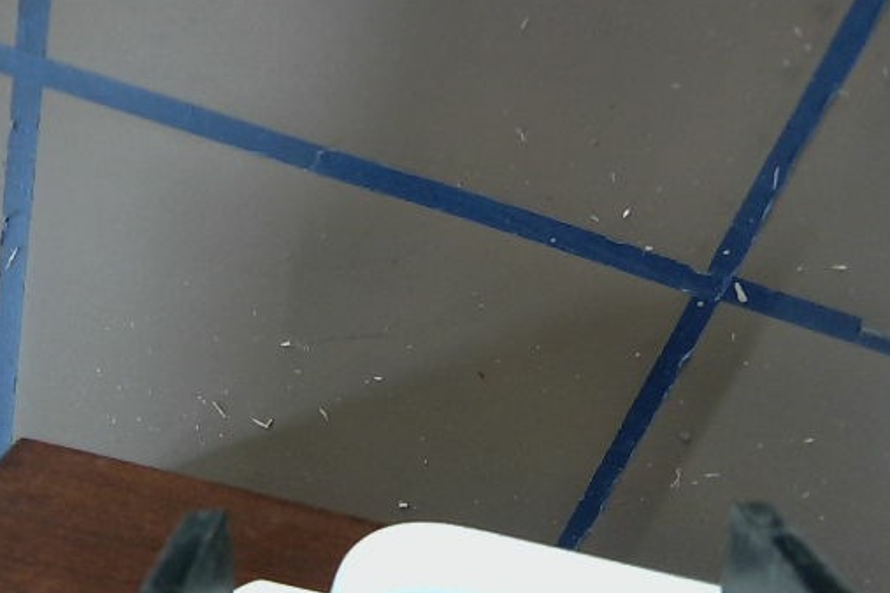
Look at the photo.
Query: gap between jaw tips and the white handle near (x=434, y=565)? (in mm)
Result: 14 millimeters
